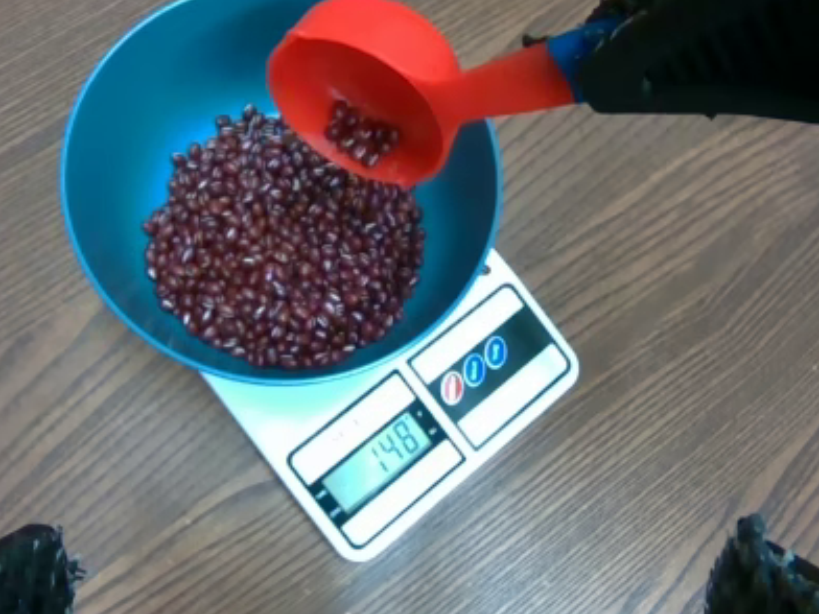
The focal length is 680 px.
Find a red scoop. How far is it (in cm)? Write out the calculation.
Location: (364, 53)
Endpoints: (409, 183), (433, 26)
Size in the image = sqrt((433 - 409)**2 + (183 - 26)**2) = 159 px
True size ~ 5.2 cm
Depth = focal length * true size / size in the image = 680 * 5.2 / 159 = 22.2 cm
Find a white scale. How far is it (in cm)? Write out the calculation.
Location: (379, 437)
Endpoints: (278, 475), (524, 288)
Size in the image = sqrt((524 - 278)**2 + (475 - 288)**2) = 309 px
True size ~ 15.1 cm
Depth = focal length * true size / size in the image = 680 * 15.1 / 309 = 33.2 cm
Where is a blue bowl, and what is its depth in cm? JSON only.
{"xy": [178, 74], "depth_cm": 29.3}
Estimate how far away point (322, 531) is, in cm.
31.2
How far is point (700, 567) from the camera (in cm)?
34.5
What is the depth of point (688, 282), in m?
0.381
